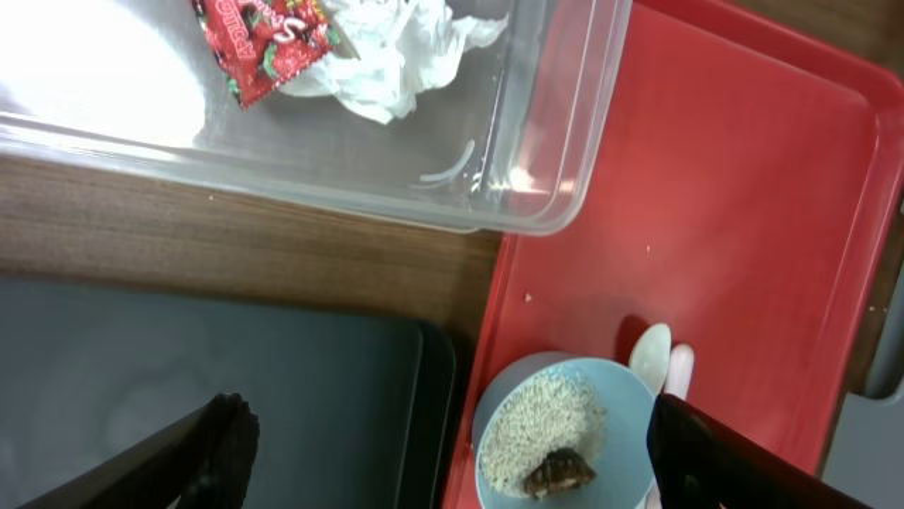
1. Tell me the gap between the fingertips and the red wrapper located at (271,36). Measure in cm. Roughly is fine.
I estimate 19 cm.
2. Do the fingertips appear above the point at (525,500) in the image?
Yes.
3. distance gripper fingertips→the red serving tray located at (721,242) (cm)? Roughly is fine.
Around 30 cm, I'd say.
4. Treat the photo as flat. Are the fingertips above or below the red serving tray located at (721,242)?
The fingertips appear below the red serving tray located at (721,242) in the photo.
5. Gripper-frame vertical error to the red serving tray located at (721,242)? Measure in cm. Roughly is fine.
The gripper should go 6 cm down.
